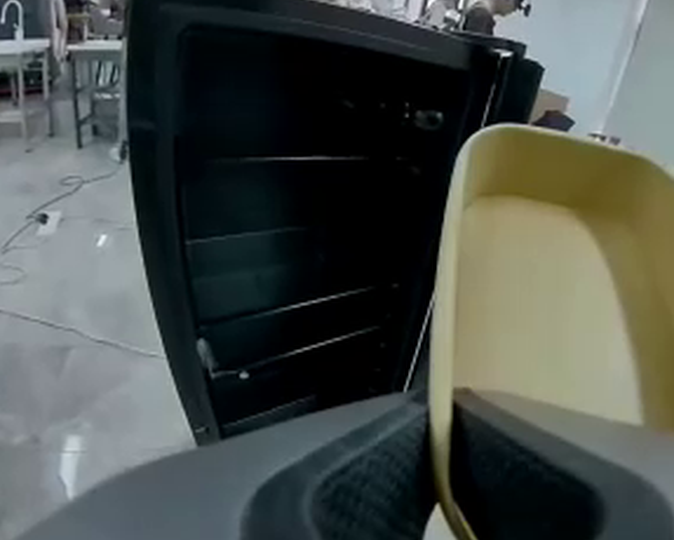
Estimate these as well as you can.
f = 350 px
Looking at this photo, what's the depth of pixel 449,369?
102 millimeters
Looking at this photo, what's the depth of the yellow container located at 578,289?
138 millimeters
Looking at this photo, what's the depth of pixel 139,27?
212 millimeters
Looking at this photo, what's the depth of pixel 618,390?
122 millimeters
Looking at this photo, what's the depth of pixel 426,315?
540 millimeters
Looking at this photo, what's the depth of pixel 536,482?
65 millimeters
